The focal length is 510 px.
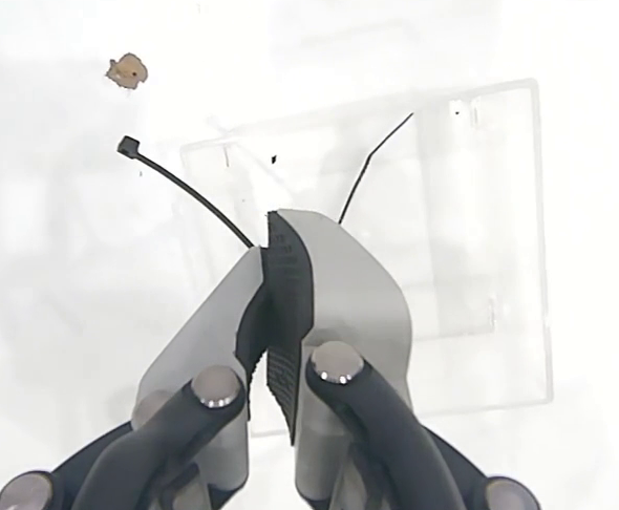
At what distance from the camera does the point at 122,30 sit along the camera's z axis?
160 mm

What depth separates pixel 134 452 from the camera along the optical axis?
7.4 centimetres

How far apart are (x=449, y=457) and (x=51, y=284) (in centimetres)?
16.4

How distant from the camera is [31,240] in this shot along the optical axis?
0.609ft

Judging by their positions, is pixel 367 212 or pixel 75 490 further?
pixel 367 212

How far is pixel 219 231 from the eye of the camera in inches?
7.19

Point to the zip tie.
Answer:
(129, 147)

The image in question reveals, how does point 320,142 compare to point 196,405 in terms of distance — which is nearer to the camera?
point 196,405

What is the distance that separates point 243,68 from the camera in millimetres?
164

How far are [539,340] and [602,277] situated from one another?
32 millimetres

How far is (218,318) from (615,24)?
0.153 meters

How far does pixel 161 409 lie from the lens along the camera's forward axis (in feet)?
0.270

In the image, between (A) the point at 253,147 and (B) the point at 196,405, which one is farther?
(A) the point at 253,147

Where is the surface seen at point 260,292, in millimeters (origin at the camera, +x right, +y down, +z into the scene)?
(-12, 9, 113)

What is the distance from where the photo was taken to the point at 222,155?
17.4cm

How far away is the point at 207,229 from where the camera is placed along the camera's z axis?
0.599 ft

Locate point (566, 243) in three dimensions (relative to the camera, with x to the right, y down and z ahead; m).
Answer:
(0.088, -0.003, 0.181)

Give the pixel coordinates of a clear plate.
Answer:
[490,254]

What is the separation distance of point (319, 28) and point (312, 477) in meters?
0.130
